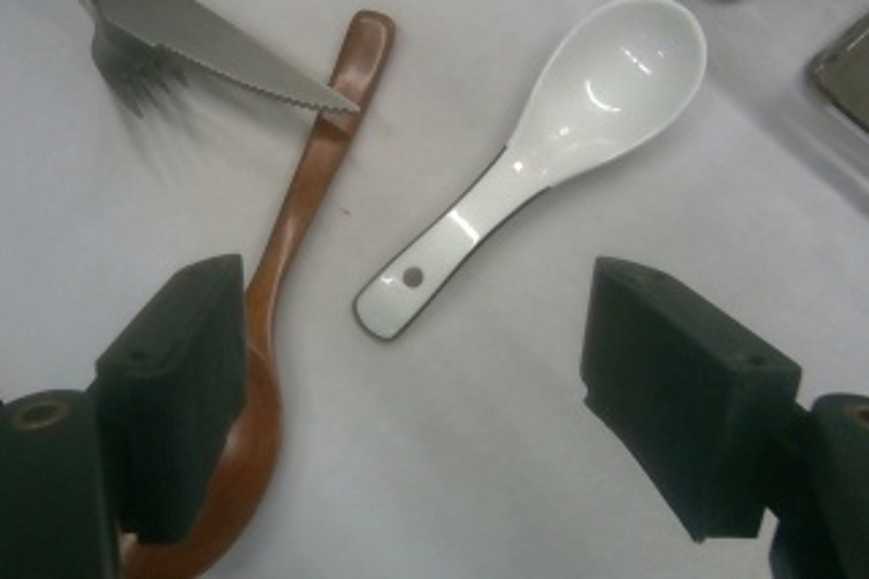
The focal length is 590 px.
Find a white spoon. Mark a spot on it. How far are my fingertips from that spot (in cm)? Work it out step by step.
Where the fingertips would meet: at (408, 289), depth ≈ 11.2 cm
White spoon: at (624, 71), depth ≈ 18.8 cm
Ahead = object depth − fingertip depth = 18.8 − 11.2 = 7.6 cm
Right of the fingertips ≈ 7.5 cm
Down from the fingertips ≈ -6.6 cm
Straight-line distance = √(ahead² + right² + down²) = √(7.6² + 7.5² + (-6.6)²) = 12.6 cm
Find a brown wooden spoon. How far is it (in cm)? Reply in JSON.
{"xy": [242, 477], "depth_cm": 15.3}
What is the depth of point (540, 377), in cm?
17.3
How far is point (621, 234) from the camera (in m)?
0.184
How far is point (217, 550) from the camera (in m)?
0.148
